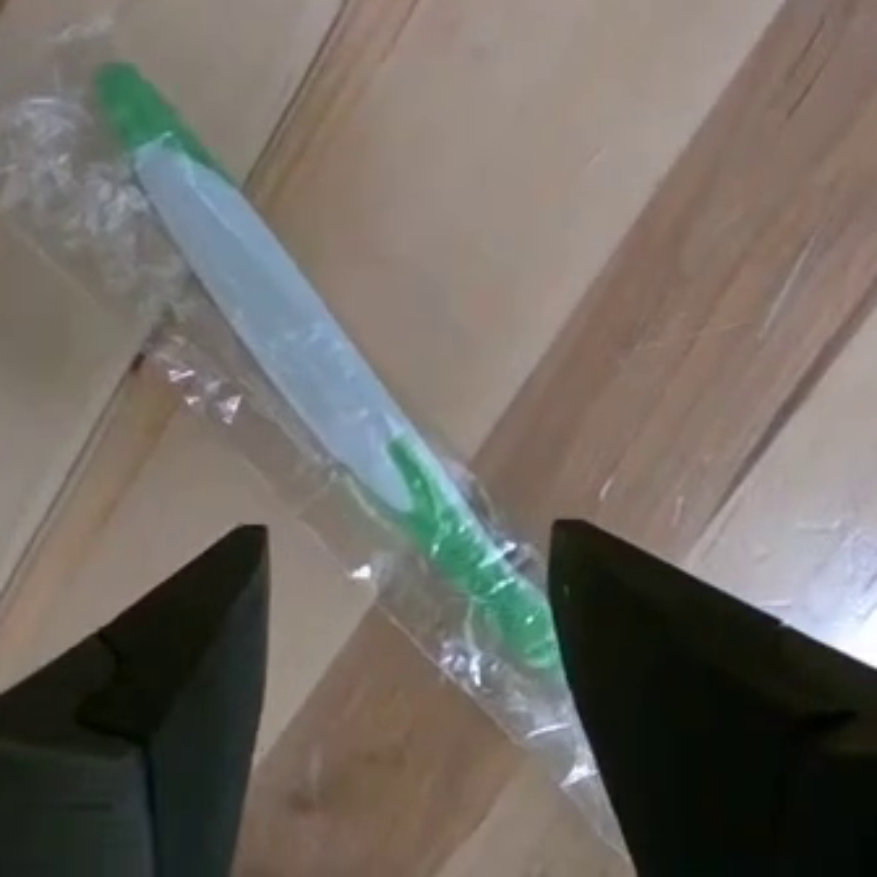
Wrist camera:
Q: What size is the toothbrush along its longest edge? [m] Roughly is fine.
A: approx. 0.12 meters
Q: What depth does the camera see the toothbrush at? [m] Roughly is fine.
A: approx. 0.11 meters
